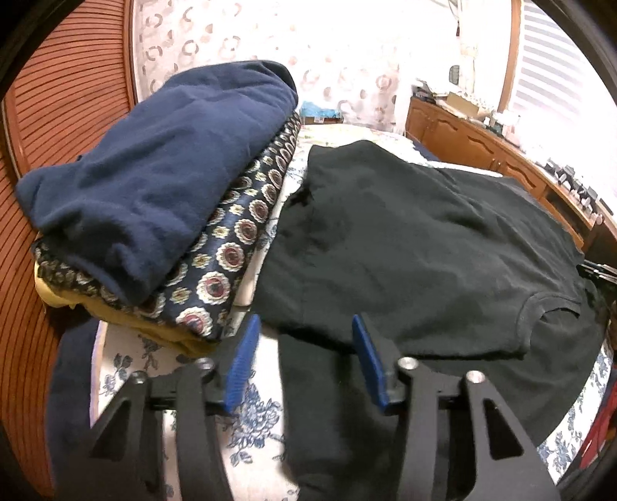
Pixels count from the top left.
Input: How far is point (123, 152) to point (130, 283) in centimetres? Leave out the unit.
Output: 9.1
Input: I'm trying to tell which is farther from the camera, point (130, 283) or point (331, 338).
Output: point (331, 338)
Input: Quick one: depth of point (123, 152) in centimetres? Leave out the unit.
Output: 10.4
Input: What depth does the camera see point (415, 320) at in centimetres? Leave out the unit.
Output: 14.1
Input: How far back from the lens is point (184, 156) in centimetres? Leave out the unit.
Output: 10.8
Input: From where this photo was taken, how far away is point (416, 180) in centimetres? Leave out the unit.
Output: 24.5
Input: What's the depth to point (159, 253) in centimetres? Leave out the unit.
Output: 8.5
